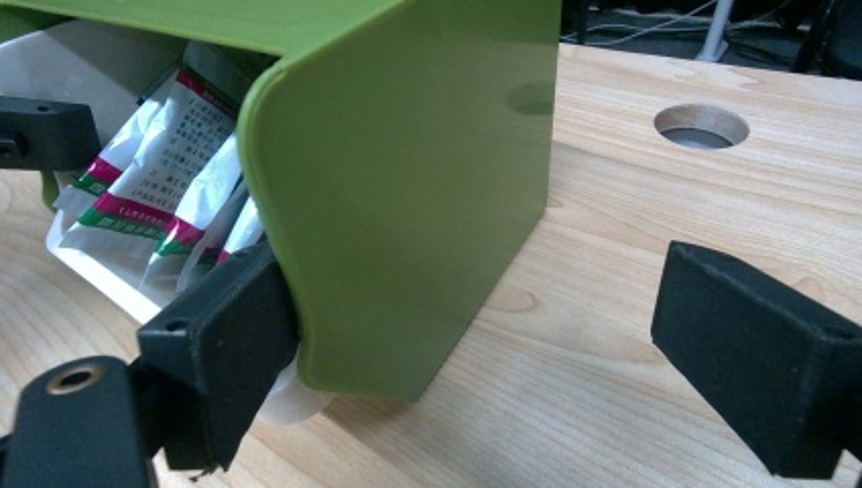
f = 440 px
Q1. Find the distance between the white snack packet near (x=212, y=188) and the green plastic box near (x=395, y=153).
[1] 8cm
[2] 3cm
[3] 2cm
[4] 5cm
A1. 1

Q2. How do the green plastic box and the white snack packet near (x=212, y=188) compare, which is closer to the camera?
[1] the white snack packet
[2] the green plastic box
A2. 2

